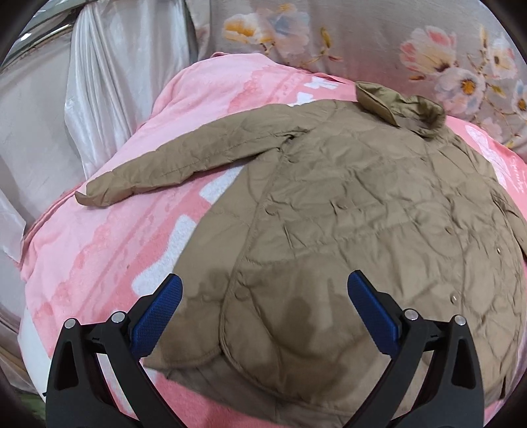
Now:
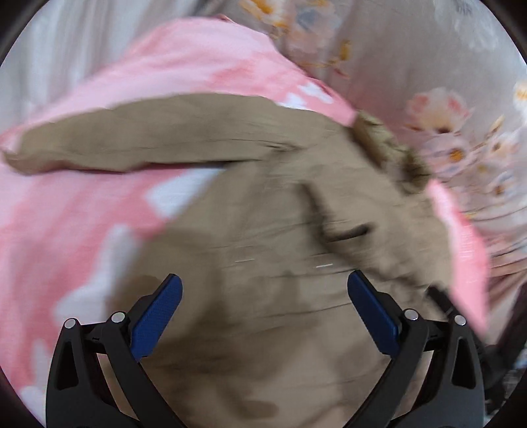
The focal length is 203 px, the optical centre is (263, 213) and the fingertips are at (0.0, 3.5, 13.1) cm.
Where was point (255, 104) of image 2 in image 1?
[265, 110]
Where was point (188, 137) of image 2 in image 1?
[220, 148]
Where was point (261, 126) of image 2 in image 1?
[274, 124]
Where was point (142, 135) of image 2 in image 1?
[185, 157]
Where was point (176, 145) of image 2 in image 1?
[213, 156]
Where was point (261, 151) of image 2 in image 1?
[279, 141]
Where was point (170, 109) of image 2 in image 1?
[201, 135]
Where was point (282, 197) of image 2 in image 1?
[299, 168]
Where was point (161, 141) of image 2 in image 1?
[201, 157]
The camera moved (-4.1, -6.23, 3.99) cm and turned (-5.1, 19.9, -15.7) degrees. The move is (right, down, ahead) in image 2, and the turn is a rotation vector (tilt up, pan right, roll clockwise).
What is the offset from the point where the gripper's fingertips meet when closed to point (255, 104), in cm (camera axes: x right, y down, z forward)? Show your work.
Same point in image 1: (265, 110)
Lens distortion: too large to triangulate
Depth ~ 27.4 cm
Right of the camera ~ -1.2 cm
Down from the camera ~ -16.5 cm
From the fingertips = (right, down, depth) - fingertips = (-1.2, -16.5, 27.4) - (0.0, 3.5, 13.1) = (-1.2, -20.0, 14.3) cm
Between the fingers? no
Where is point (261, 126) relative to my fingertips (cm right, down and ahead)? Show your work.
Same point in image 1: (274, 124)
Lens distortion: too large to triangulate
Depth ~ 25.2 cm
Right of the camera ~ -0.3 cm
Down from the camera ~ -11.7 cm
From the fingertips = (right, down, depth) - fingertips = (-0.3, -11.7, 25.2) - (0.0, 3.5, 13.1) = (-0.3, -15.2, 12.1) cm
Between the fingers? no
